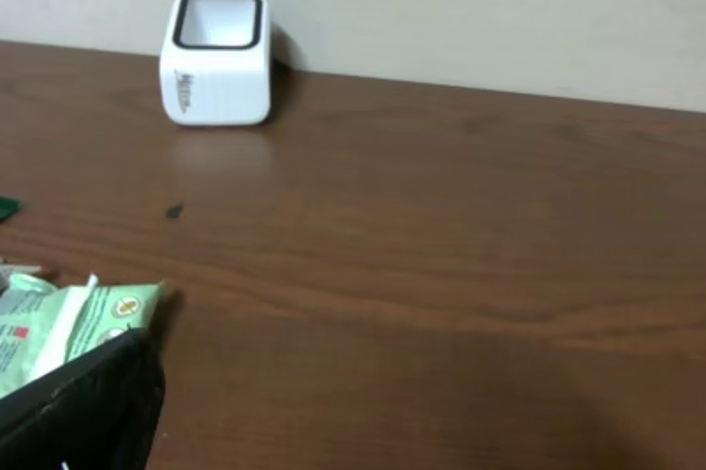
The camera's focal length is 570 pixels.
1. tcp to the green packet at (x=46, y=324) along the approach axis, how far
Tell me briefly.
139 millimeters forward.
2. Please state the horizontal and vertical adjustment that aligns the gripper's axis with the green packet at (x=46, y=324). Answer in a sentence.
Go 186 millimeters left and 107 millimeters down.
